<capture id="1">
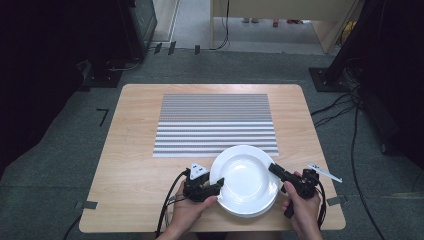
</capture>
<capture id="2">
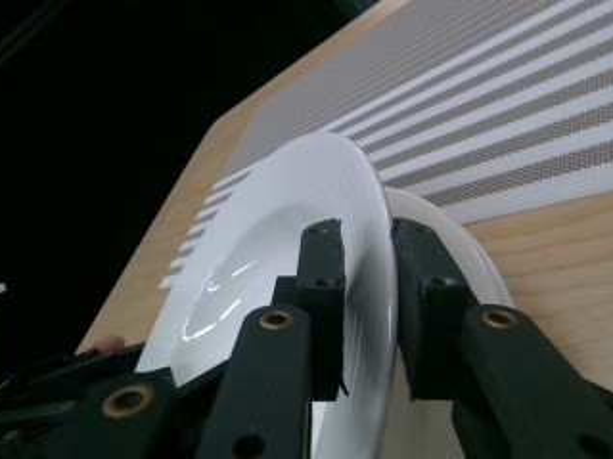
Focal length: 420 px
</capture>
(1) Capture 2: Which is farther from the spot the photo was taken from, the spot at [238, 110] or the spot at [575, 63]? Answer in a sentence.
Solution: Of the spot at [238, 110] and the spot at [575, 63], the more remote from the camera is the spot at [238, 110].
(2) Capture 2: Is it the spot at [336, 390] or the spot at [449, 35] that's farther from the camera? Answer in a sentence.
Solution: Looking at the spot at [336, 390] and the spot at [449, 35], the one further back is the spot at [449, 35].
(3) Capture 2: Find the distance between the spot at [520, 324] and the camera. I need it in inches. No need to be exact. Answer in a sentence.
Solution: From the lens, the spot at [520, 324] is about 3 inches away.
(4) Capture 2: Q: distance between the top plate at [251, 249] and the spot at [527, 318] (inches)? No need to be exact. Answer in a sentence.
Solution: The top plate at [251, 249] and the spot at [527, 318] are 7 inches apart.
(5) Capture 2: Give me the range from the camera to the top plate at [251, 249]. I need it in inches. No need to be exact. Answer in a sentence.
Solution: Measured from the camera, the top plate at [251, 249] is 9 inches away.
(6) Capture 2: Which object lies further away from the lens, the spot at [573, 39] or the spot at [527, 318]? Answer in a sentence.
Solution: Of the spot at [573, 39] and the spot at [527, 318], the more distant from the viewpoint is the spot at [573, 39].
